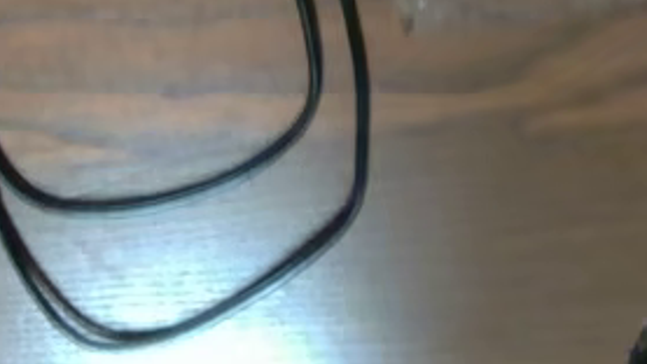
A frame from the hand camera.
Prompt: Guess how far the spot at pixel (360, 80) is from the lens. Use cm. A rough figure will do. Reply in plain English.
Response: Seen from the camera, the spot at pixel (360, 80) lies at a depth of 27 cm.

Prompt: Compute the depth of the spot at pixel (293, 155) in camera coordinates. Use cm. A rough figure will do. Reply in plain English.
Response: Relative to the camera, the spot at pixel (293, 155) sits at a depth of 27 cm.

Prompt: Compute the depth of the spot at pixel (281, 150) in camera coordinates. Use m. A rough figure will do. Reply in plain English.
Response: In camera coordinates, the spot at pixel (281, 150) has a depth of 0.27 m.

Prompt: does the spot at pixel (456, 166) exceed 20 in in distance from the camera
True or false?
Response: false

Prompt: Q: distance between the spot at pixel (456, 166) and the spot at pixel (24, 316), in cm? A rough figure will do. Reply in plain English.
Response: distance from the spot at pixel (456, 166) to the spot at pixel (24, 316) is roughly 17 cm

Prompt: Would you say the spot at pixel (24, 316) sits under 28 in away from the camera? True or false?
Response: true

